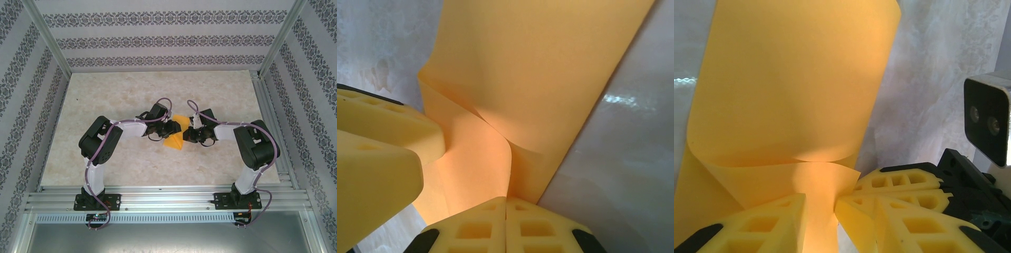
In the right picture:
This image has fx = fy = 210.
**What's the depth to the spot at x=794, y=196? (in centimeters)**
I'd estimate 8.5 cm.

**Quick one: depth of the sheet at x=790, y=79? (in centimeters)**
9.0 cm, roughly.

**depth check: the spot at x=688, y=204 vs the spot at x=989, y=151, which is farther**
Probably the spot at x=989, y=151.

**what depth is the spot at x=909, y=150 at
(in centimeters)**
It's about 19.9 cm away.

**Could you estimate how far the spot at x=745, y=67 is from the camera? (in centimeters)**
7.6 cm from the camera.

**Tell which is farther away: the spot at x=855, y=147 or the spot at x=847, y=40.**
It's the spot at x=855, y=147.

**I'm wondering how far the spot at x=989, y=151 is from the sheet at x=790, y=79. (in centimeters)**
10.3 cm or so.

